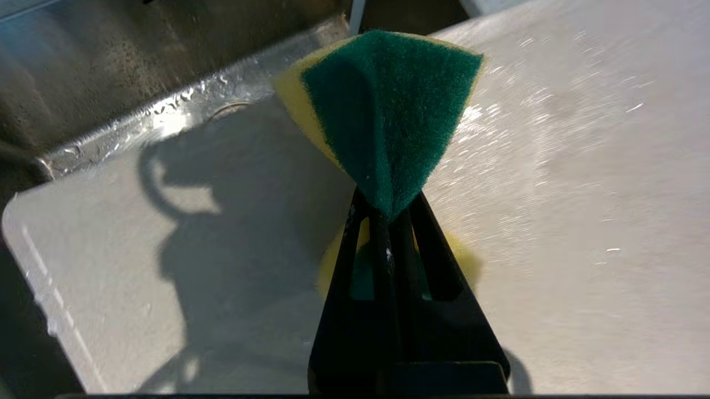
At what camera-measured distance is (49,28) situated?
334 mm

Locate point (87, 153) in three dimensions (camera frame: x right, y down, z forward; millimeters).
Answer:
(-361, -68, 484)

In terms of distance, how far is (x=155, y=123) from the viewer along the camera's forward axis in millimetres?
495

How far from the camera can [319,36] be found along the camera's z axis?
0.552m

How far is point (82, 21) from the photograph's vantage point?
0.343 meters

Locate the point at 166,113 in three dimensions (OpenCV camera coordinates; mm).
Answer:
(-263, -126, 500)

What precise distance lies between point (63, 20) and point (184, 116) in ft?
0.587

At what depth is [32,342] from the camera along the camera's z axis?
0.987ft

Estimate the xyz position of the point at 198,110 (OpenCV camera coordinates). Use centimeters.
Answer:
(-22.1, -13.2, 50.7)

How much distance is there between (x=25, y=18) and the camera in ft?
1.025

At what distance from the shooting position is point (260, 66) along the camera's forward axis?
0.543 meters

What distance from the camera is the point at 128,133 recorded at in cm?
48.9

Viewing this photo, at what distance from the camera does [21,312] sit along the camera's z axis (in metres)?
0.307
